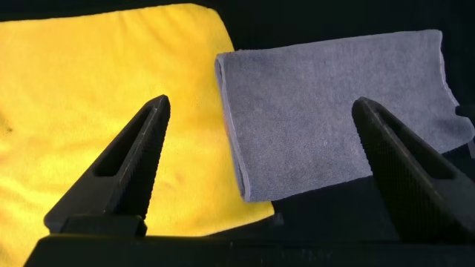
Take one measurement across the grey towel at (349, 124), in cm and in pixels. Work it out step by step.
Real size ≈ 18.1 cm
Edges: (333, 40), (360, 176)
Apparent size = √((360 − 333)² + (176 − 40)²) = 139 px
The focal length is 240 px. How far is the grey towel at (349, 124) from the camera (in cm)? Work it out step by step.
Depth = focal length × real size / apparent size = 240 × 18.1 / 139 = 31.3 cm
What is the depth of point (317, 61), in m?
0.310
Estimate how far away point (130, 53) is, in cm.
26.5
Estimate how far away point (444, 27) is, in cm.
36.3
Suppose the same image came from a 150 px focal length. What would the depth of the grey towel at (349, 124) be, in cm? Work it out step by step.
Depth = focal length × real size / apparent size = 150 × 18.1 / 139 = 19.5 cm
